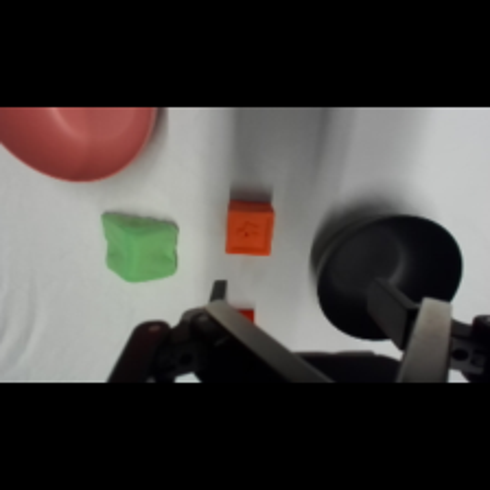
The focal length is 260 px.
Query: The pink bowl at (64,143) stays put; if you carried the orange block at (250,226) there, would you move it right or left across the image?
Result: Left.
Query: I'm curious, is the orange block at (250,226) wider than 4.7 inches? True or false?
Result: False.
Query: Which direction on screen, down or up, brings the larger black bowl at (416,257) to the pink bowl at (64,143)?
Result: Up.
